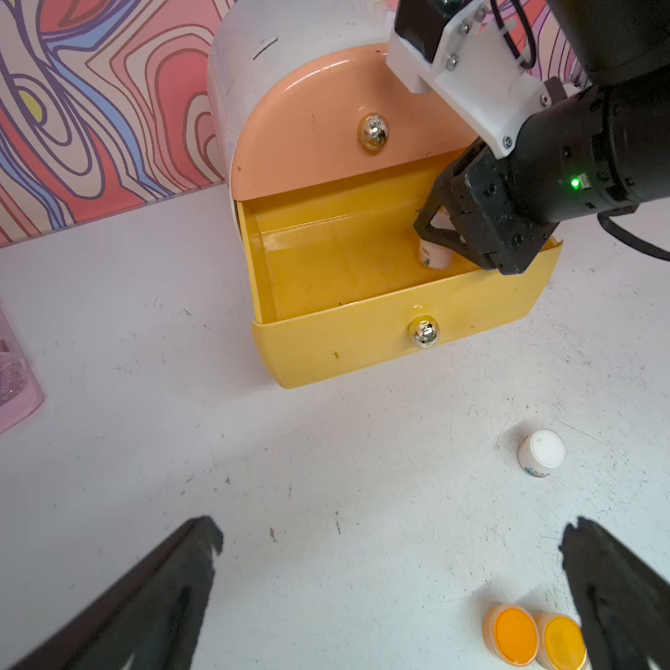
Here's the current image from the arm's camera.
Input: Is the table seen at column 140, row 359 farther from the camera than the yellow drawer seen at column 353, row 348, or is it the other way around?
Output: The table.
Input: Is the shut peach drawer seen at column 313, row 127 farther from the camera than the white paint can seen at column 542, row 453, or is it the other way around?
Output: The white paint can.
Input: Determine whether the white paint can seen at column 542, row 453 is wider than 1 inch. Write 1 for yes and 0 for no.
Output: 1
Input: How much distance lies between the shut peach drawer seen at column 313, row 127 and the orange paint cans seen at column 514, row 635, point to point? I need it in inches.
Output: 14.2 inches.
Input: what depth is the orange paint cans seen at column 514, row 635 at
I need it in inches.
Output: 10.4 inches.
